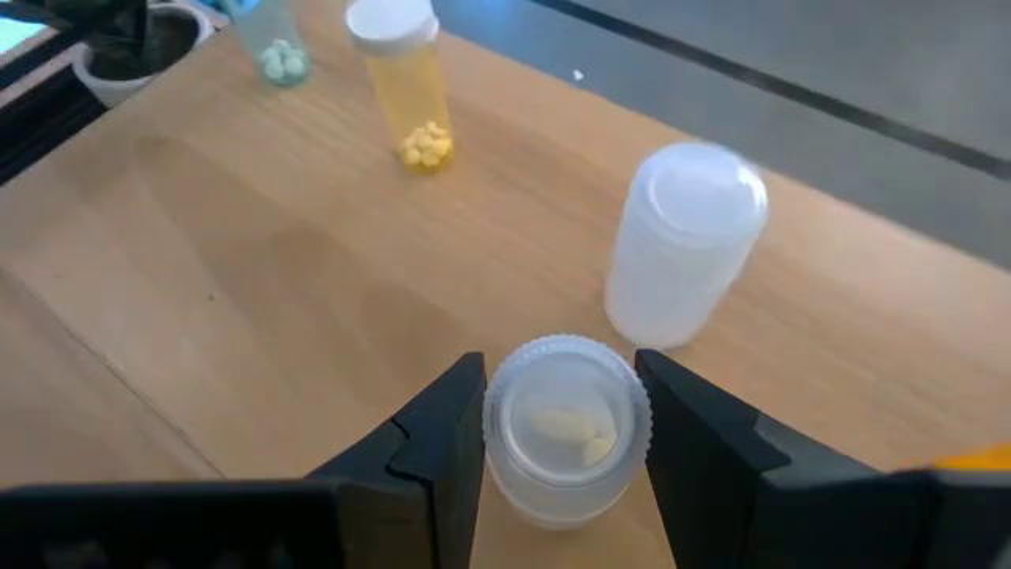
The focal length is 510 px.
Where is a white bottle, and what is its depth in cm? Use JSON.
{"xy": [681, 239], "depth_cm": 11.6}
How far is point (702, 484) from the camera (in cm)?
7.3
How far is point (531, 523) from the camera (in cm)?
14.2
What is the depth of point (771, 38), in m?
1.694
